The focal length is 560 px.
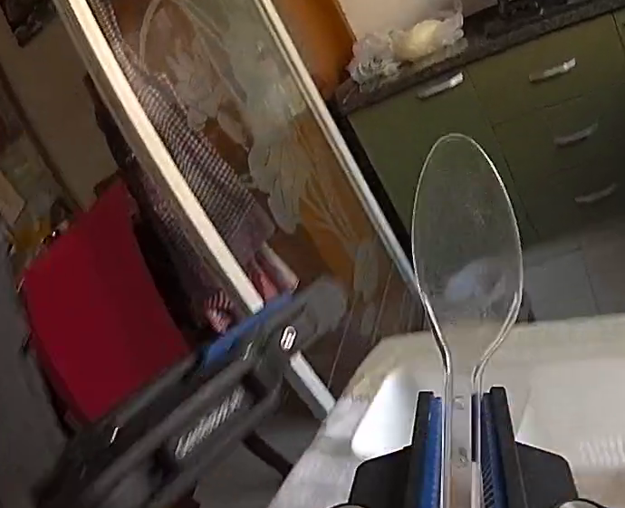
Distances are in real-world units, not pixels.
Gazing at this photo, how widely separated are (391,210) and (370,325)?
21.29 inches

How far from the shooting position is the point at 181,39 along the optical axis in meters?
1.12

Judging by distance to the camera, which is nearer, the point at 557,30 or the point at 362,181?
the point at 557,30

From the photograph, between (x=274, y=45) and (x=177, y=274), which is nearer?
(x=177, y=274)

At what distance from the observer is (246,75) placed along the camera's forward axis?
1.34 meters

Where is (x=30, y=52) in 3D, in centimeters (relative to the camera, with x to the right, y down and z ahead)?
(-157.5, -105.7, 259.4)

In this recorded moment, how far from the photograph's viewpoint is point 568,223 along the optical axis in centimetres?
171.9

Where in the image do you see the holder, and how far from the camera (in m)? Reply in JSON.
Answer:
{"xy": [602, 405], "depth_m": 0.187}

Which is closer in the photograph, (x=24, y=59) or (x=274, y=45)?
(x=274, y=45)

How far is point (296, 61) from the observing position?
5.217 ft

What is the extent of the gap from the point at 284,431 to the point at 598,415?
1758 millimetres

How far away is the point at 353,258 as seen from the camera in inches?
60.46

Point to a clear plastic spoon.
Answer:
(466, 242)

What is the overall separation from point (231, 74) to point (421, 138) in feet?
2.27

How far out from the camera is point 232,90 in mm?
1250

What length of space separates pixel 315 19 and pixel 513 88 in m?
0.75

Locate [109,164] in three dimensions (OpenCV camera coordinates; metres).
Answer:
(-1.095, -0.468, 2.805)

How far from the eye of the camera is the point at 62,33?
2.50m

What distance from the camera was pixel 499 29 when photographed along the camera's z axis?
157.4 centimetres
